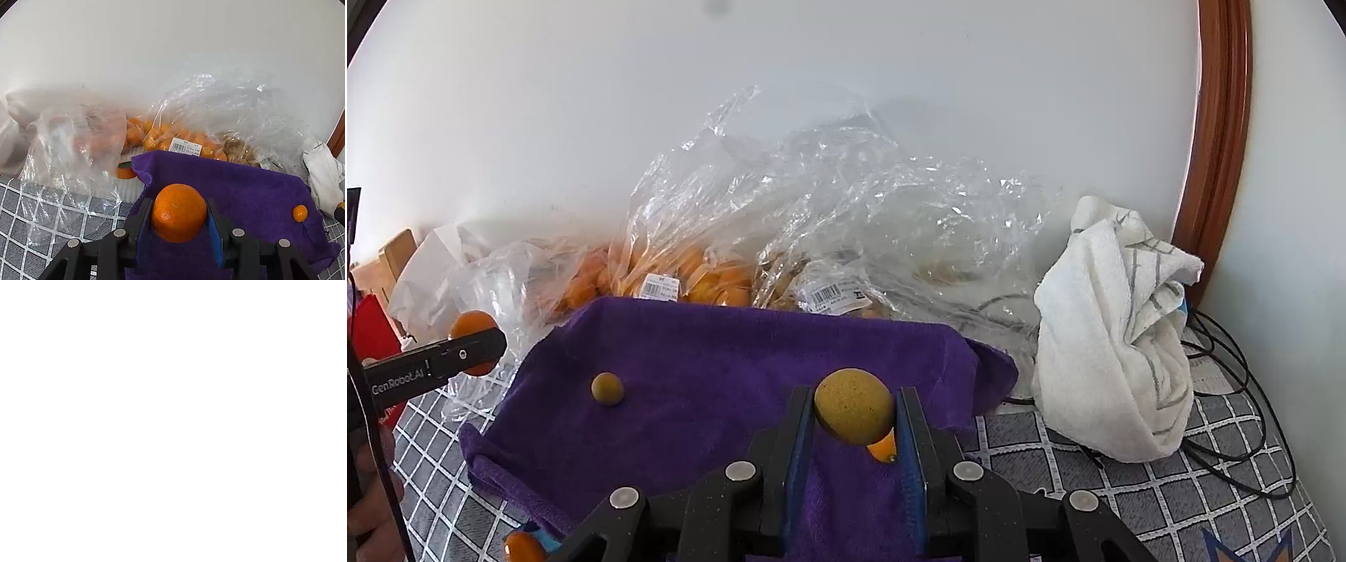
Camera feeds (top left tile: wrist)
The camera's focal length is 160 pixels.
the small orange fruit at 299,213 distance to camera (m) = 0.198
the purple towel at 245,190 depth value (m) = 0.256
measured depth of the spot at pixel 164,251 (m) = 0.153
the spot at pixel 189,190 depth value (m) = 0.104
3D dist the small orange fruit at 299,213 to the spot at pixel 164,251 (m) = 0.249
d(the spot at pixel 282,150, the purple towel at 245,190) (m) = 0.189
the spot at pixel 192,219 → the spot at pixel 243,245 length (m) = 0.037
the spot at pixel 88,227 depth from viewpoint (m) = 0.158
